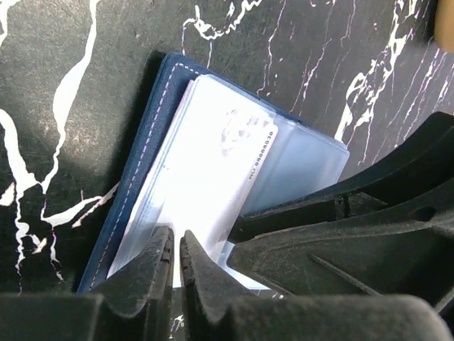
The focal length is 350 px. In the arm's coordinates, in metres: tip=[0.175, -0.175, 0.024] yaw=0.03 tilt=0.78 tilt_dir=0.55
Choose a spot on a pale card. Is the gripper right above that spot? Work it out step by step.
Pale card: at (212, 166)
Going straight down, the gripper lands at: (157, 220)
Gap right in the image ≈ 0.021 m
Gap up in the image ≈ 0.024 m
Image right, in the arm's axes = (cos(yaw), sin(yaw)) = (cos(0.03), sin(0.03)) = (1.000, 0.030)
Image up, in the arm's axes = (-sin(yaw), cos(yaw)) = (-0.030, 1.000)
Move = gap right * image right + gap up * image up = 0.021 * (1.000, 0.030) + 0.024 * (-0.030, 1.000) = (0.020, 0.025) m
Goal = tip + move = (0.175, -0.175) + (0.020, 0.025) = (0.195, -0.150) m
Length of the move = sqrt(0.020^2 + 0.025^2) = 0.032 m
Lined up (within 0.02 m)? 0.032 >= 0.02, so no
